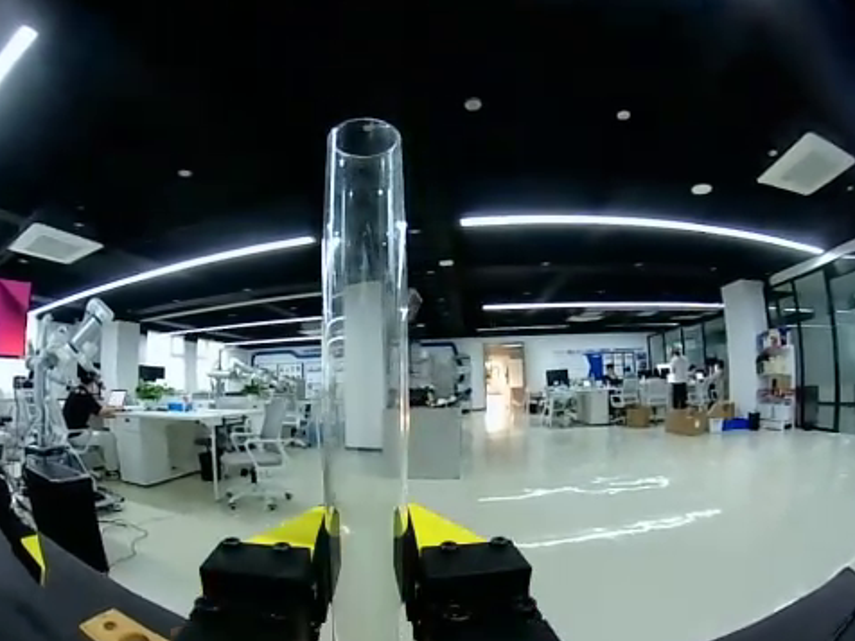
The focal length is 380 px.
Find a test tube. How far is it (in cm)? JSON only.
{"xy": [361, 250], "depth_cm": 10.4}
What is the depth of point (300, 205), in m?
3.071
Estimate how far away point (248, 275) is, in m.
4.787
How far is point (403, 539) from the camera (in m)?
0.103
